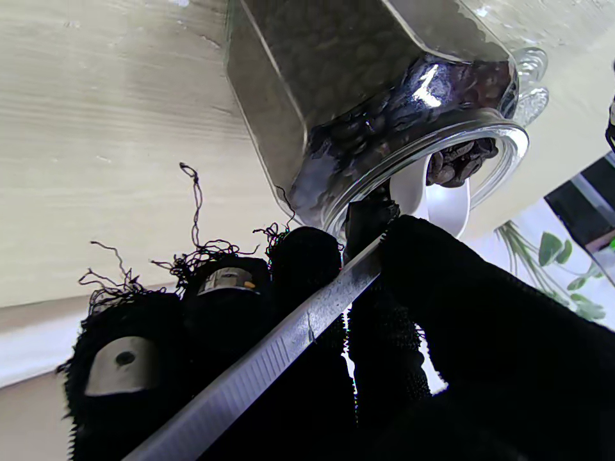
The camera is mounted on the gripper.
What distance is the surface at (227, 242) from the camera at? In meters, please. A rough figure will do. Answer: 0.41 meters
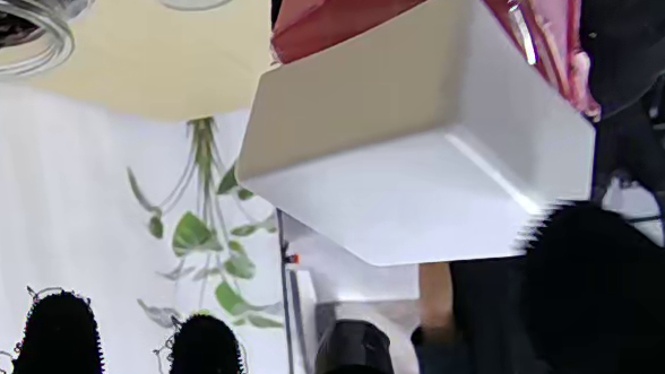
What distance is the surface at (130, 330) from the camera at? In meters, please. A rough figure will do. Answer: 0.81 meters
